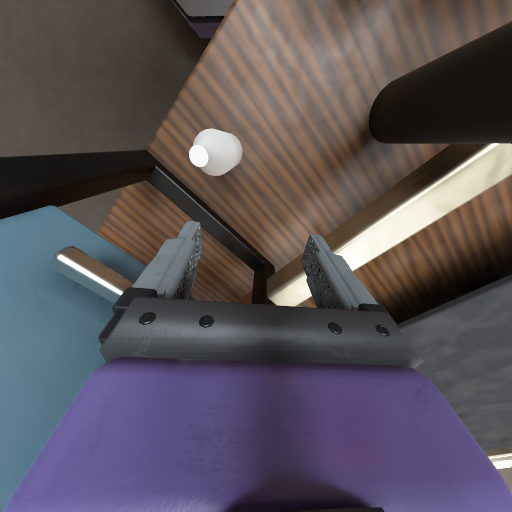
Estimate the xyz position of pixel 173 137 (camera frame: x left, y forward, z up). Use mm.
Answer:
(115, 260, 165)

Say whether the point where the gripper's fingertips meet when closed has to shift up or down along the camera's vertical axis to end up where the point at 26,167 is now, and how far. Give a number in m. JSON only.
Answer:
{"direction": "up", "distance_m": 0.051}

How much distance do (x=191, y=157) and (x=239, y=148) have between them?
10.4 cm

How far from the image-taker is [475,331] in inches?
10.46

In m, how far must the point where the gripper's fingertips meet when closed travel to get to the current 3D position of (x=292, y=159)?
0.179

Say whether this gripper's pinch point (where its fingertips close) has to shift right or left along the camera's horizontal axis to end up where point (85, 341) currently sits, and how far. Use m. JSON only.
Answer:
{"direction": "left", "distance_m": 0.094}

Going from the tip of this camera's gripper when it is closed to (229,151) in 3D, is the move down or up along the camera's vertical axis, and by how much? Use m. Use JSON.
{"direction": "up", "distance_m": 0.095}

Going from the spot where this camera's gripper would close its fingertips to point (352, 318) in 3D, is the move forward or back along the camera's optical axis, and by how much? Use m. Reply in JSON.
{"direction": "back", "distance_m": 0.085}

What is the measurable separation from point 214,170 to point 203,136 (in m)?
0.030

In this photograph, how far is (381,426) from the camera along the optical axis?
0.139 ft

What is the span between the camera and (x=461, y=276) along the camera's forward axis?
1.163ft

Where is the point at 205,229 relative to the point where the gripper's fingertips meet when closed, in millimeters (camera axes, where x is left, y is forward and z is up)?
(82, 156, 33)

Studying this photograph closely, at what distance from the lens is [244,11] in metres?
0.198

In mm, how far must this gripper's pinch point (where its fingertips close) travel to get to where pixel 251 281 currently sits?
241

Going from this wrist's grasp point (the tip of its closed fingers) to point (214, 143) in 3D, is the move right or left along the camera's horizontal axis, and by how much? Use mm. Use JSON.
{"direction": "left", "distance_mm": 37}

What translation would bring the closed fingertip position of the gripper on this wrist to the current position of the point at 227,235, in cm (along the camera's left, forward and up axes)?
(4.6, 15.9, 2.4)

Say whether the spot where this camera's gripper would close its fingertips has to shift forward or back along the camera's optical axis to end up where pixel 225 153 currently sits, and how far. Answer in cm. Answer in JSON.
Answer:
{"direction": "forward", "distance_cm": 3.0}

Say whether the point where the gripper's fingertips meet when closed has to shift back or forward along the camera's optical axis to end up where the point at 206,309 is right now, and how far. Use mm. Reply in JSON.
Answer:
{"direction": "back", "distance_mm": 90}

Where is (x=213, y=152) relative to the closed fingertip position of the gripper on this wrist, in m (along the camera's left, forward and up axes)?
(0.036, 0.012, 0.081)
